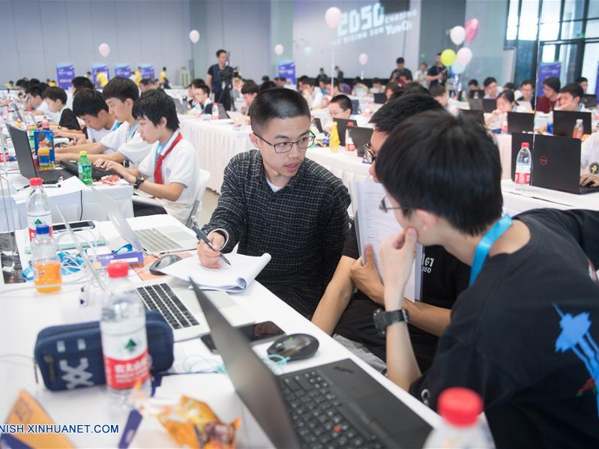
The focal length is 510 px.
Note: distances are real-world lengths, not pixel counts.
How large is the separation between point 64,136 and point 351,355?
4714 mm

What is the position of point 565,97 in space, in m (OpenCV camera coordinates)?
(3.27, -1.55, 6.23)

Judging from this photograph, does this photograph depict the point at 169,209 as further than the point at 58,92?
No

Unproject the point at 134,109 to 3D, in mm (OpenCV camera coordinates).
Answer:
(-972, -681, 3006)

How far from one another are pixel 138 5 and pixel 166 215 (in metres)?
16.3

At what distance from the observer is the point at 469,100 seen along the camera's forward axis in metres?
7.78

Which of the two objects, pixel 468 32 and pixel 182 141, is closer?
pixel 182 141

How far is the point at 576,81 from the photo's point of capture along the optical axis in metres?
7.64

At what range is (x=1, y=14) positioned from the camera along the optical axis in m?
14.9

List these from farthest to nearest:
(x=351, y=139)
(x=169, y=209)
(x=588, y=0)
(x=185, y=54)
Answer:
(x=185, y=54), (x=588, y=0), (x=351, y=139), (x=169, y=209)

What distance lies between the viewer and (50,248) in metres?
1.61

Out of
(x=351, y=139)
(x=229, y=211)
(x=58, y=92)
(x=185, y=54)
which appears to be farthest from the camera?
(x=185, y=54)

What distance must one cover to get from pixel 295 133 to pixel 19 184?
198cm

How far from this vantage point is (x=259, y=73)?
18.7 m

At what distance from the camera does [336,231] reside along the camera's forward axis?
1981 mm

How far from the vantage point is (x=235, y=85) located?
35.7 ft

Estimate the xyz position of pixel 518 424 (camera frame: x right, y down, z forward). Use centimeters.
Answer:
(40, 37, 93)

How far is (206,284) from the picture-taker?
4.93 ft

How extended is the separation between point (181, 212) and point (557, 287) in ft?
7.92

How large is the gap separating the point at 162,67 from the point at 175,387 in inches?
689

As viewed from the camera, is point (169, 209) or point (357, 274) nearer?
point (357, 274)

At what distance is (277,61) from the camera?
17363mm

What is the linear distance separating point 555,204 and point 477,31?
1042 centimetres
